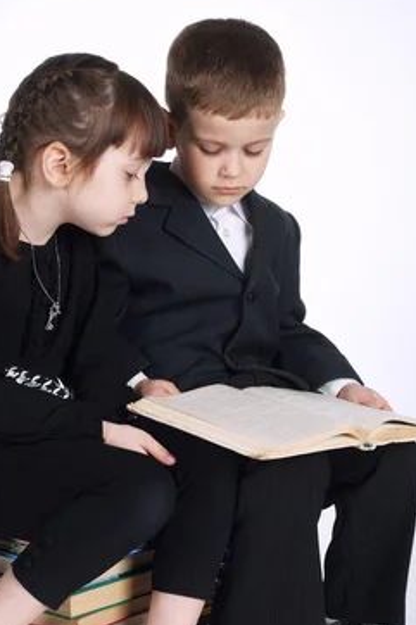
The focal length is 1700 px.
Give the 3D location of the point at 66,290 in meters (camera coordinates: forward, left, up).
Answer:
(2.61, 0.22, 0.03)

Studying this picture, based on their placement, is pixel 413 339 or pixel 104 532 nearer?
pixel 104 532

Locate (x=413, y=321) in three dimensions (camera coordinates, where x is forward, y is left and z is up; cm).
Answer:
(417, -50, -2)

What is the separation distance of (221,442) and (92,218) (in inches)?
16.5

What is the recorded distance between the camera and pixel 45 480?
7.83 feet

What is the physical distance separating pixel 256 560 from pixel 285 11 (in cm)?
211

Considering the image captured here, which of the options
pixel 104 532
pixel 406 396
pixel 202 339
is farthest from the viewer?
pixel 406 396

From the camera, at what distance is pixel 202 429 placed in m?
2.34

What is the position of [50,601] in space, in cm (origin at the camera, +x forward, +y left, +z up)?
(229, 21, -39)

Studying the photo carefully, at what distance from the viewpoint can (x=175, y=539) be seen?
95.5 inches

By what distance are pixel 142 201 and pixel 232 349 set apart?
0.36 m

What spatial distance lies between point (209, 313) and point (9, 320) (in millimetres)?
379

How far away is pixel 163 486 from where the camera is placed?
2.37m

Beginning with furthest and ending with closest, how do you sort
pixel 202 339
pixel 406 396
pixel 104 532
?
pixel 406 396
pixel 202 339
pixel 104 532

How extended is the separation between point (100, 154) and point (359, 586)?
80 centimetres

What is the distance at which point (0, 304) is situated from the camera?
8.22ft

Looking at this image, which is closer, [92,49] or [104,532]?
[104,532]

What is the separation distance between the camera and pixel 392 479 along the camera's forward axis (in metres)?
2.66

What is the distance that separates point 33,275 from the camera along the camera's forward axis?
8.35ft

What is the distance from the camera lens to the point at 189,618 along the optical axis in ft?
7.93

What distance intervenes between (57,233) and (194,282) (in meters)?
0.25

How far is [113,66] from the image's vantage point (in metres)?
2.51
